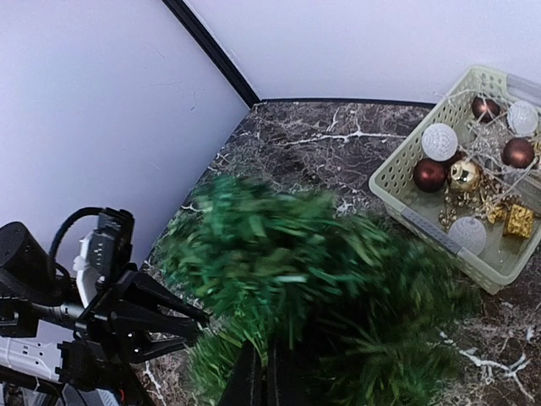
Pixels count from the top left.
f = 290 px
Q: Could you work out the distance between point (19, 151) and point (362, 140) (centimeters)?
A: roughly 68 cm
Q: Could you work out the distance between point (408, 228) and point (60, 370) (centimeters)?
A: roughly 60 cm
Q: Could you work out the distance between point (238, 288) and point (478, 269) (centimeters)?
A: roughly 24 cm
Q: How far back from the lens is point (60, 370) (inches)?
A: roughly 14 in
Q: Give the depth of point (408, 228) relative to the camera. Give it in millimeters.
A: roughly 361 mm
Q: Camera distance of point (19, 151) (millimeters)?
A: roughly 443 mm
